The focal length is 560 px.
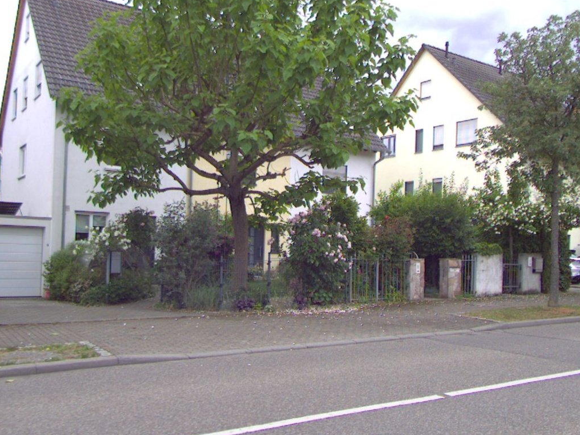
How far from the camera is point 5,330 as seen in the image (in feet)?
26.1

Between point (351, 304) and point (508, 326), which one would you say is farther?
point (351, 304)

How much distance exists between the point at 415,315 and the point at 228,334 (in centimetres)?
461

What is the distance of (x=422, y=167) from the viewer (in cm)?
3179

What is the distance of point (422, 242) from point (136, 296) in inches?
325

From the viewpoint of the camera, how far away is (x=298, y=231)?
1241 cm

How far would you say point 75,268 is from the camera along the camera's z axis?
50.8 feet

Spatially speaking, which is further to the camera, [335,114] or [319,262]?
[335,114]

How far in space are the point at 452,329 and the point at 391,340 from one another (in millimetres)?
2004

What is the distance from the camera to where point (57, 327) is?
837 cm

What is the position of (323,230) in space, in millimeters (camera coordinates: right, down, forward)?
(728, 286, 12506)

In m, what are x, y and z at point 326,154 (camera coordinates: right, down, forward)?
(0.79, -1.35, 12.91)

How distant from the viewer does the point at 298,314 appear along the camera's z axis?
11.0 metres

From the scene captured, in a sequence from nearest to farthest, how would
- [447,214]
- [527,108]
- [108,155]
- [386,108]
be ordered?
[386,108] < [527,108] < [108,155] < [447,214]

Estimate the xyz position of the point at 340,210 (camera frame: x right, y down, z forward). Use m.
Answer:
(1.43, -0.19, 16.67)

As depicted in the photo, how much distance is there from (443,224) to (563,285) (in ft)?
18.9

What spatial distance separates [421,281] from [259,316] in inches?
319

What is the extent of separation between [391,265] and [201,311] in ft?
19.8

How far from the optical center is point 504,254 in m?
18.7

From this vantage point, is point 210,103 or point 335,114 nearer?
point 210,103

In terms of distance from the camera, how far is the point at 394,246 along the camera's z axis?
1483cm

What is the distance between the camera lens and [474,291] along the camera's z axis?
16.4 metres

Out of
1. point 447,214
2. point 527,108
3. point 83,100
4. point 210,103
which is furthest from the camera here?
point 447,214
